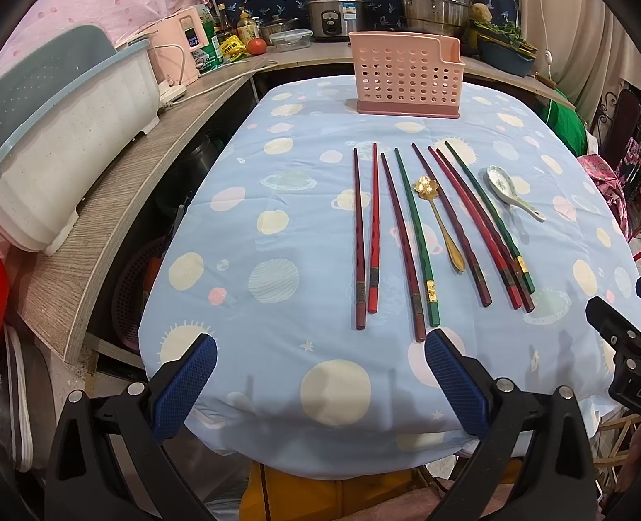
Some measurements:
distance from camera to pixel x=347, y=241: 24.1 cm
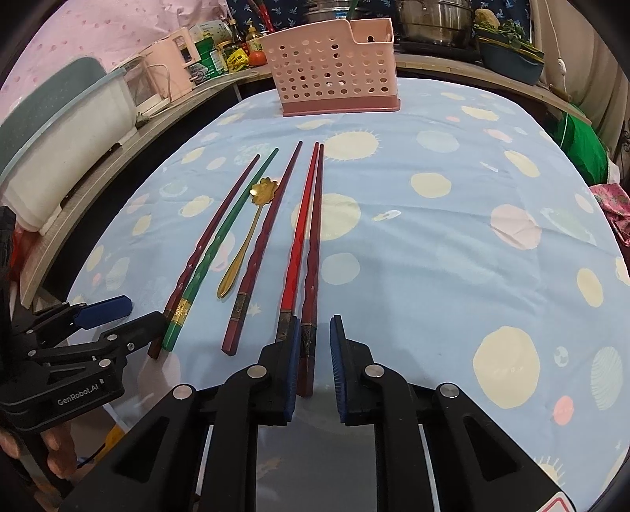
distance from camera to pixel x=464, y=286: 12.6 cm
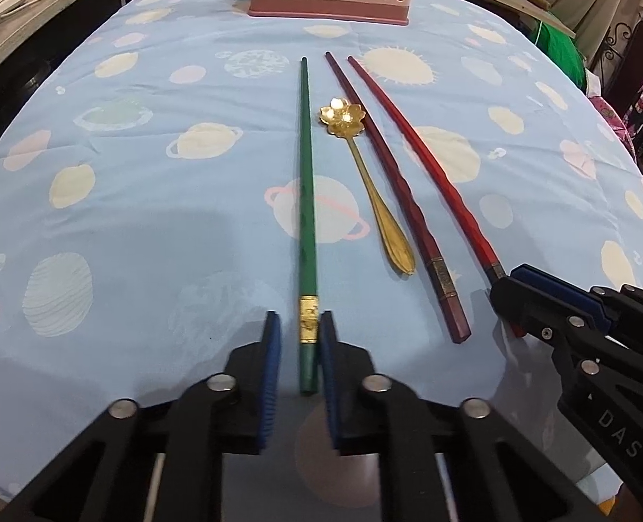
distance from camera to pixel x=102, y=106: 18.6 cm
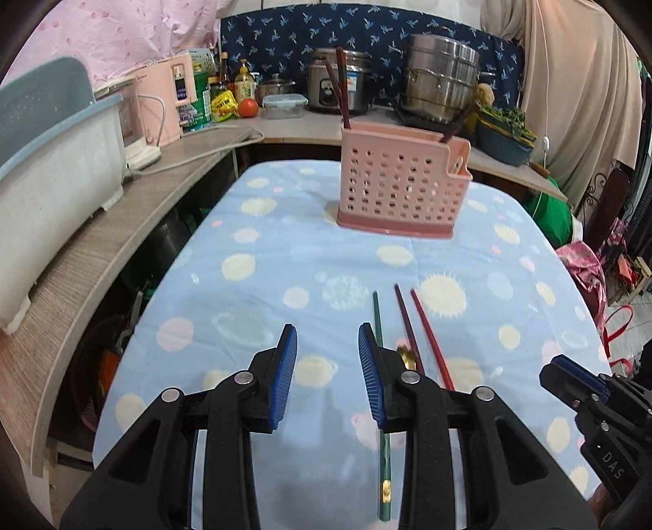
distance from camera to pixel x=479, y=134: 66.8 cm
